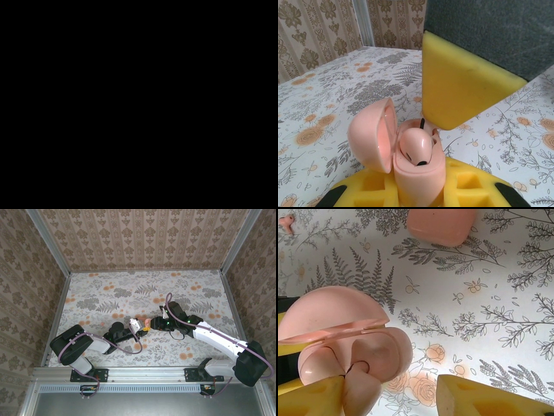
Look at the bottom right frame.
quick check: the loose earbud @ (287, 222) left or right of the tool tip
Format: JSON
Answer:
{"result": "left"}
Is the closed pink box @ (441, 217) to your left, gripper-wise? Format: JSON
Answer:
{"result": false}
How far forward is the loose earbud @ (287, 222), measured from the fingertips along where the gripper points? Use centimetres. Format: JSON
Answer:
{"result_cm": 30.6}
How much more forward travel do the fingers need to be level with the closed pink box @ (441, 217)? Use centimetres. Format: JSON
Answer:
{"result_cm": 14.5}
